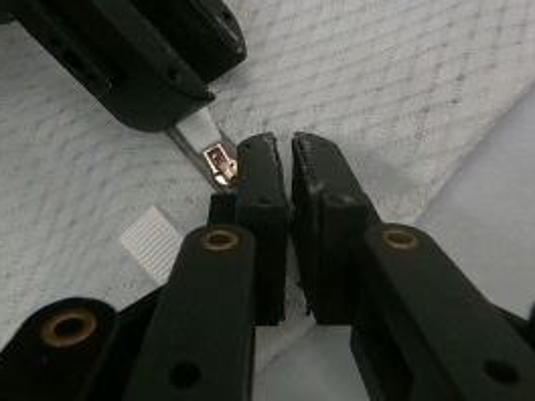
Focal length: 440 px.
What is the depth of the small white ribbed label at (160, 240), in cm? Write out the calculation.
Actual span ≈ 1.1 cm
Opposite edges: (138, 263), (174, 227)
Span in the image = √((174 - 138)² + (263 - 227)²) = 51 px
Distance from the camera = focal length · actual span / span in the image = 440 · 1.1 / 51 = 9.5 cm
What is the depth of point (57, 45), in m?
0.098
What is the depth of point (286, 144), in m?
0.120
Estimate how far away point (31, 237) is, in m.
0.122
